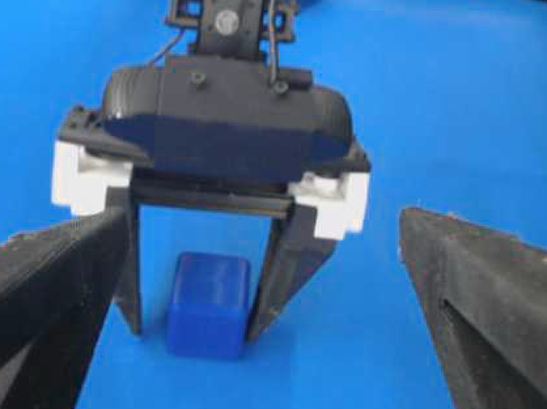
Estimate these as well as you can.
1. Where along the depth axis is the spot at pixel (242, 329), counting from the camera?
0.424m
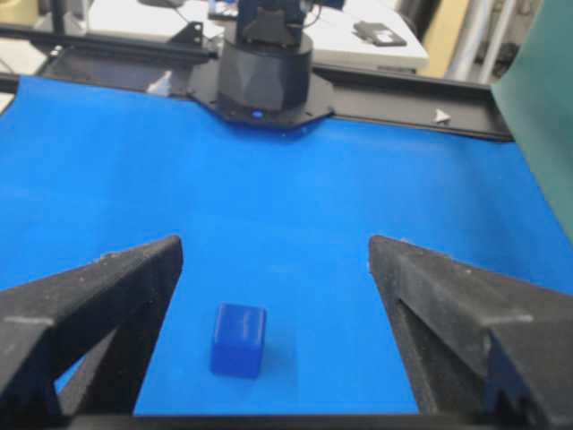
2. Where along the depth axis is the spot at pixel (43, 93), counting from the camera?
0.719m
